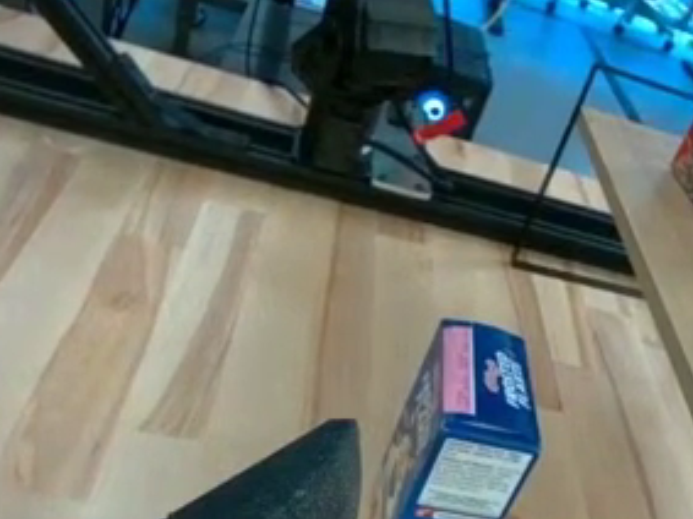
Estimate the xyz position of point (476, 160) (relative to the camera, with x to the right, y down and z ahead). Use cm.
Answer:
(13.1, -9.9, 79.6)

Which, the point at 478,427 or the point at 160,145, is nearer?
the point at 478,427

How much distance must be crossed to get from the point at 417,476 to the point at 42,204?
355mm

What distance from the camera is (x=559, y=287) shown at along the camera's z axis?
64.7cm

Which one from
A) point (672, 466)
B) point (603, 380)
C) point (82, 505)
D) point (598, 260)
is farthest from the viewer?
point (598, 260)

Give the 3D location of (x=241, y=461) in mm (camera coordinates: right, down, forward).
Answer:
(-53, 106, 427)

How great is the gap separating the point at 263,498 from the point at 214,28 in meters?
2.77

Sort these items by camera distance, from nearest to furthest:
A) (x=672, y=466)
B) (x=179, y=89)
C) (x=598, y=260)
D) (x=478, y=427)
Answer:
1. (x=478, y=427)
2. (x=672, y=466)
3. (x=598, y=260)
4. (x=179, y=89)

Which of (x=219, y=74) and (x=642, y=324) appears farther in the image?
(x=219, y=74)

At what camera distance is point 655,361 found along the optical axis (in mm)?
591

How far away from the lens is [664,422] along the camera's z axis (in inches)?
20.93

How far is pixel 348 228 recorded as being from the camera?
25.33 inches

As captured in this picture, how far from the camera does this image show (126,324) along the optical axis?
0.49m

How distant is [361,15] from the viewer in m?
0.58

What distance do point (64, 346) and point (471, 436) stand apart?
257 mm

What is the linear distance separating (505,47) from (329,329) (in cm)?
337.4

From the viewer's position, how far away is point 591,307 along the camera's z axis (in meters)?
0.63

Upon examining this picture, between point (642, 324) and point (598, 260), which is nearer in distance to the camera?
point (642, 324)

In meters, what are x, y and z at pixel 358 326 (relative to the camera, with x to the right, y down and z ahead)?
(0.010, 0.045, 0.542)

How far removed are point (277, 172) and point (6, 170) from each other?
186 mm

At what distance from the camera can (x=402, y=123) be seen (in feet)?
2.30

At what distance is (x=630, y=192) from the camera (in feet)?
1.56

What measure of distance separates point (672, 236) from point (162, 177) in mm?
378
